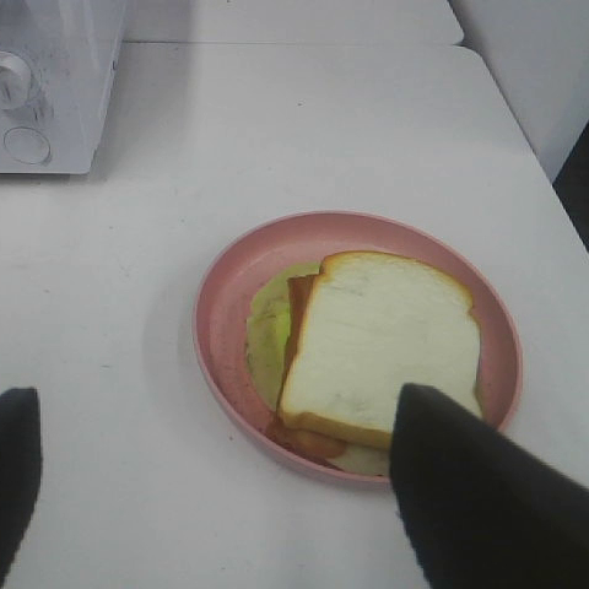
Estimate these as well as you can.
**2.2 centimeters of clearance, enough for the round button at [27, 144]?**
nope

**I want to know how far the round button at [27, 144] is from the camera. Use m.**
0.489

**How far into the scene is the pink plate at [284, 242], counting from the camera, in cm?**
46.3

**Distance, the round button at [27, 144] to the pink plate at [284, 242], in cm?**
21.8

